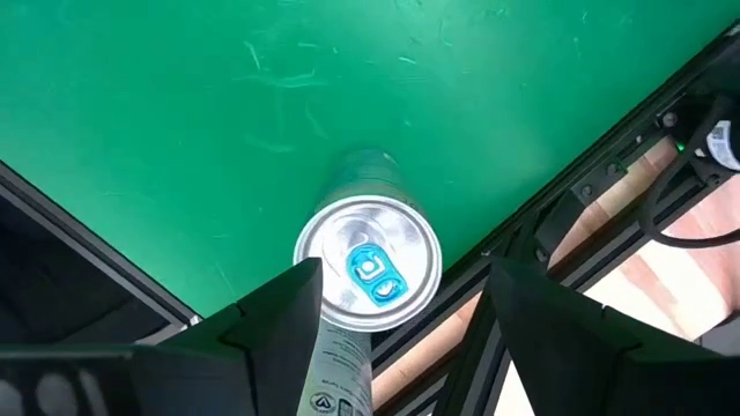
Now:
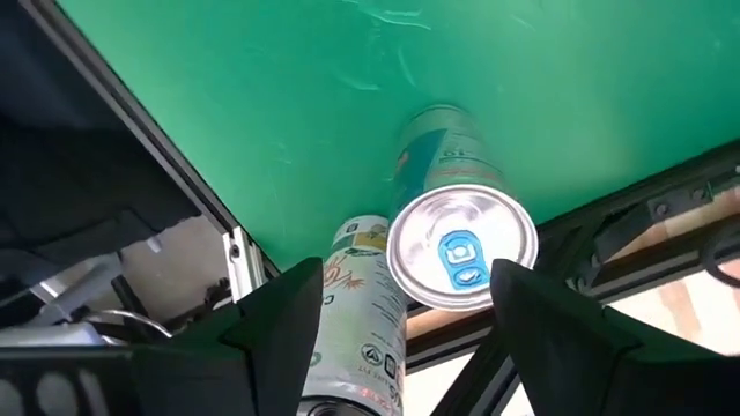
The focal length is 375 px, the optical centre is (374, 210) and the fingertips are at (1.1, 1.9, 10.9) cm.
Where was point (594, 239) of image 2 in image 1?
[535, 235]
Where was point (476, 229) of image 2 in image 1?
[378, 240]
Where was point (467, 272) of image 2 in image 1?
[383, 285]
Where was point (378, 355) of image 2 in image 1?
[330, 401]
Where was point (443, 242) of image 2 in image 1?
[349, 259]
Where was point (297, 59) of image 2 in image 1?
[215, 138]
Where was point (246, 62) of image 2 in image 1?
[168, 153]
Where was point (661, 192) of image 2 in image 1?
[580, 176]
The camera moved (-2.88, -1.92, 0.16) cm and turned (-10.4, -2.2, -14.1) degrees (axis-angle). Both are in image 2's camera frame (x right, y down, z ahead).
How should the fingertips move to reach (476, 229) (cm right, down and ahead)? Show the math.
In image 1: (378, 240)
Lens distortion: small
Corrected for the turn = (378, 240) rotated by (10.4, 2.2, 14.1) degrees = (393, 174)
Shift in x = 393 - 476 = -83 px
Pixels from centre = 393 - 374 = 19 px
Depth = (focal length × move right - pixels from centre × move ahead) / shift = (375 × (-2.88) - 19 × 0.16) / (-83) = (-1080 - 3.04) / (-83) = -1083.04 / (-83) = 13.0 cm
Right of the camera = (x - centre x) × depth / focal length = (476 - 374) × 13.0 / 375 = 3.5 cm
Down from the camera = (y - centre y) × depth / focal length = (229 - 210) × 13.0 / 375 = 0.7 cm
From the fingertips = (right, down, depth) - fingertips = (3.5, 0.7, 13.0) - (1.1, 1.9, 10.9) = (2.4, -1.2, 2.1) cm
Would closing now pinch that exact spot? no
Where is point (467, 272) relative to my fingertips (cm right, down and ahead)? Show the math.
In image 1: (383, 285)
Lens distortion: small
Corrected for the turn = (383, 285) rotated by (10.4, 2.2, 14.1) degrees = (387, 218)
Shift in x = 387 - 467 = -80 px
Pixels from centre = 387 - 374 = 13 px
Depth = (focal length × move right - pixels from centre × move ahead) / shift = (375 × (-2.88) - 13 × 0.16) / (-80) = (-1080 - 2.08) / (-80) = -1082.08 / (-80) = 13.5 cm
Right of the camera = (x - centre x) × depth / focal length = (467 - 374) × 13.5 / 375 = 3.3 cm
Down from the camera = (y - centre y) × depth / focal length = (272 - 210) × 13.5 / 375 = 2.2 cm
From the fingertips = (right, down, depth) - fingertips = (3.3, 2.2, 13.5) - (1.1, 1.9, 10.9) = (2.2, 0.3, 2.6) cm
Would closing now pinch that exact spot? no
